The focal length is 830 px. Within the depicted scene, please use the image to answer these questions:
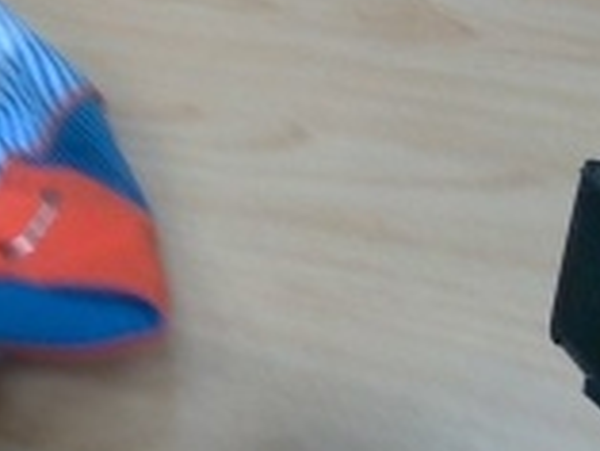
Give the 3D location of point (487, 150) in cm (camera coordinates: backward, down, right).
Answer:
(-25.6, -2.2, 5.3)

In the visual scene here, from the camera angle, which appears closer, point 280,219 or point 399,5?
point 280,219

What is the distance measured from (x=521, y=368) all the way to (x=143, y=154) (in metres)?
0.12

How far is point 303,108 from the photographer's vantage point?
0.26 meters

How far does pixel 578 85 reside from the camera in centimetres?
27.8

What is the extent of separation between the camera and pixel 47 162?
207 millimetres

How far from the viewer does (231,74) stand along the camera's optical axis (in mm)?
266

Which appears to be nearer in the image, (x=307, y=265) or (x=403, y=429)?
(x=403, y=429)

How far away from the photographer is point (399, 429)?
0.650 ft

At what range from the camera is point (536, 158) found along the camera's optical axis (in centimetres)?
25.6

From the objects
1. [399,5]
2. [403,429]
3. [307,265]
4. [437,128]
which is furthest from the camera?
[399,5]

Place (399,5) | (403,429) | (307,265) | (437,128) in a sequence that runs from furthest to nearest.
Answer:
(399,5)
(437,128)
(307,265)
(403,429)

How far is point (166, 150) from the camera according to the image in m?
0.24

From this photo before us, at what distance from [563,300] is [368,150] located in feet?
0.50

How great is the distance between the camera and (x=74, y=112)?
207 mm

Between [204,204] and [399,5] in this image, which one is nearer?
[204,204]

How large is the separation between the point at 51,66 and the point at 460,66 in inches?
5.34

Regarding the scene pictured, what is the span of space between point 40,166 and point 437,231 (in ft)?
0.35

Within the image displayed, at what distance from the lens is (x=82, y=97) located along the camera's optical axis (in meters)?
0.21

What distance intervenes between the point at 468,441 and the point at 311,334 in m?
0.04

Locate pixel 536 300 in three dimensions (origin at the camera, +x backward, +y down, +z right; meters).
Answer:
(-0.225, 0.018, 0.058)

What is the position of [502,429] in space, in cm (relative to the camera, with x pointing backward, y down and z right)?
(-20.2, 4.6, 4.4)

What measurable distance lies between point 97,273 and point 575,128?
0.16 m
